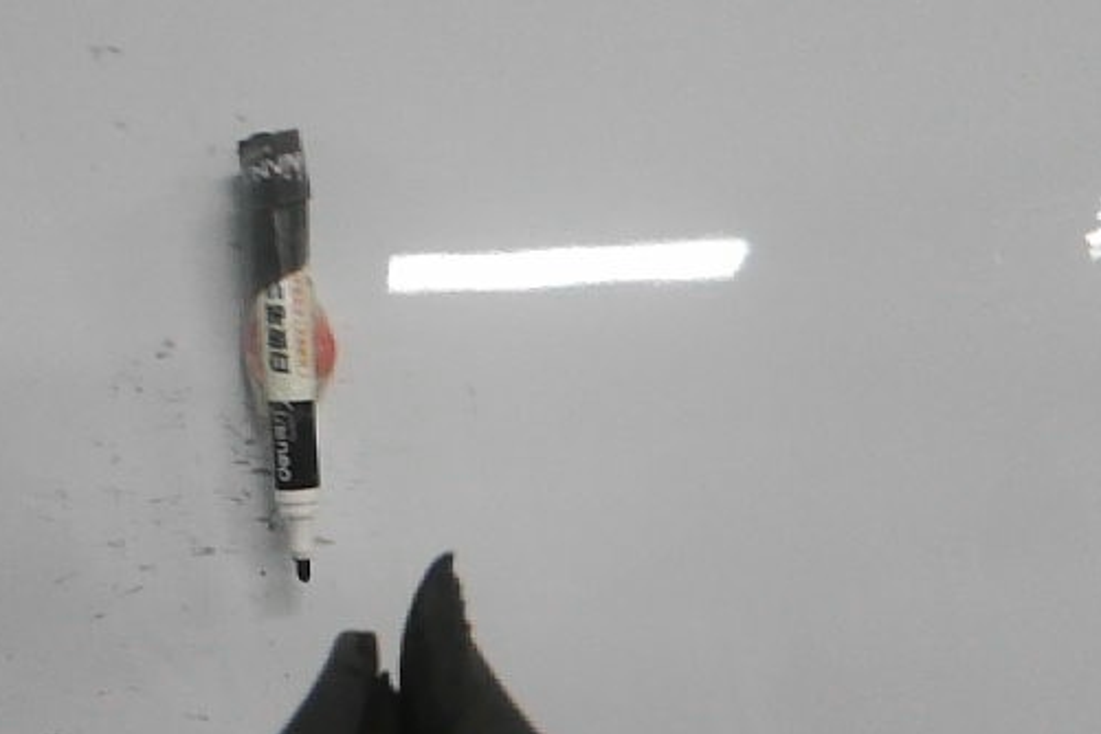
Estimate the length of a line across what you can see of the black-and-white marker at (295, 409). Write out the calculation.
Actual size ≈ 13.4 cm
Opposite edges: (268, 132), (311, 567)
Apparent size = sqrt((311 - 268)^2 + (567 - 132)^2) = 437 px
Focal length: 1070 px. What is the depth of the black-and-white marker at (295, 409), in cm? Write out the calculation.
Distance from the camera = focal length * actual size / apparent size = 1070 * 13.4 / 437 = 32.8 cm
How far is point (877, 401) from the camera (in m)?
0.373
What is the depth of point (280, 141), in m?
0.320
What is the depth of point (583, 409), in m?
0.365
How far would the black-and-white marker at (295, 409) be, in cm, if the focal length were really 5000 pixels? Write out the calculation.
Distance from the camera = focal length * actual size / apparent size = 5000 * 13.4 / 437 = 153.3 cm
